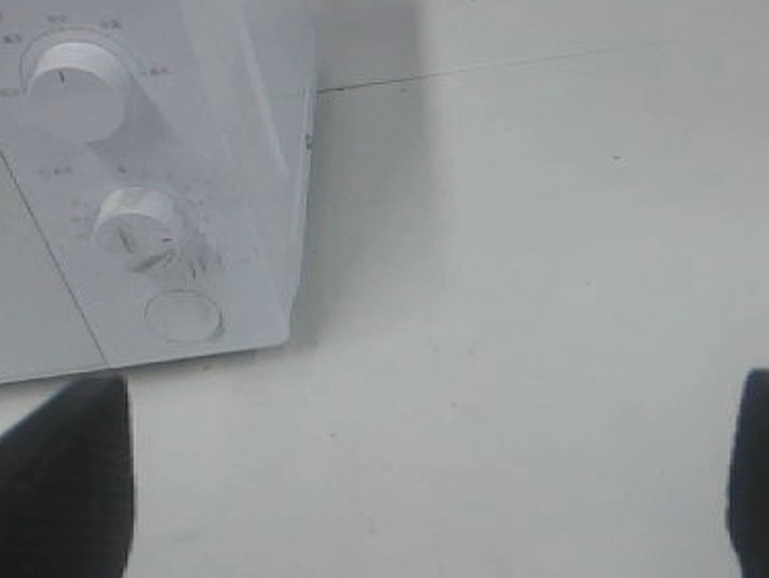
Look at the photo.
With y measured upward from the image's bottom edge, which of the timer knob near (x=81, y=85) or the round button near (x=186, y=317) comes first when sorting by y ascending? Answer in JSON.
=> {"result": "the round button"}
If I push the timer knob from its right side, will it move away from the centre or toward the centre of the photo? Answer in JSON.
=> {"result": "away from the centre"}
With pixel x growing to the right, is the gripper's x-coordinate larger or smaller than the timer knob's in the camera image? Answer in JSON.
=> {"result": "larger"}
